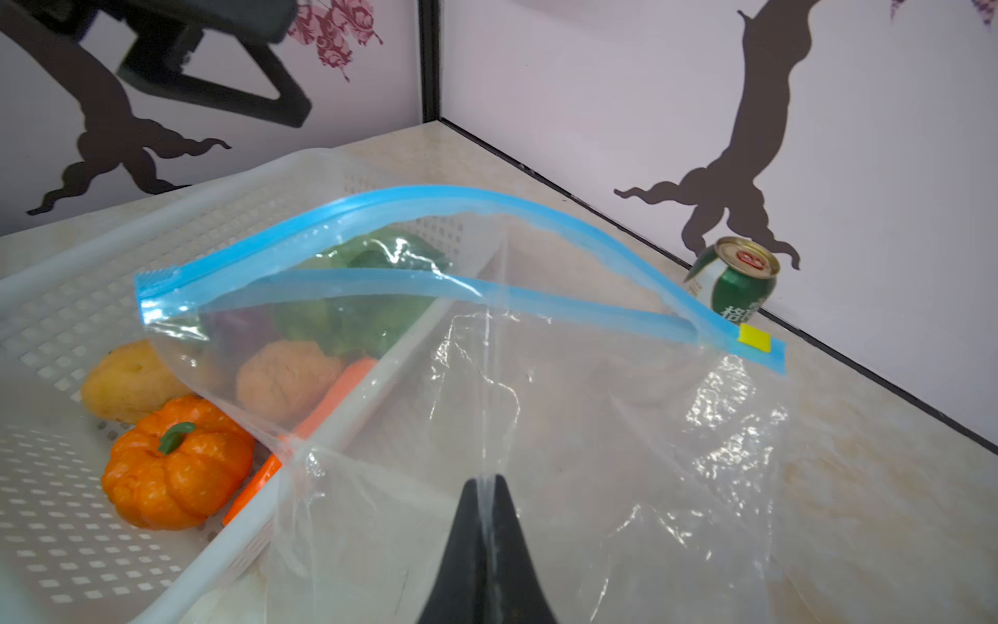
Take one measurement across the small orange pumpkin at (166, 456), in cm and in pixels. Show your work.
Physical size ≈ 7.5 cm
Edges: (136, 426), (219, 509)
Apparent size = √((219 - 136)² + (509 - 426)²) = 117 px
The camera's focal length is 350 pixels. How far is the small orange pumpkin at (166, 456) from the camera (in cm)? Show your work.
Depth = focal length × physical size / apparent size = 350 × 7.5 / 117 = 22.4 cm
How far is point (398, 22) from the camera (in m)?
0.654
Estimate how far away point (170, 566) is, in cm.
20.3
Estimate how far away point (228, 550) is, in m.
0.156
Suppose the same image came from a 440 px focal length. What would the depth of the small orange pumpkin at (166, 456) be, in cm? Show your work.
Depth = focal length × physical size / apparent size = 440 × 7.5 / 117 = 28.2 cm
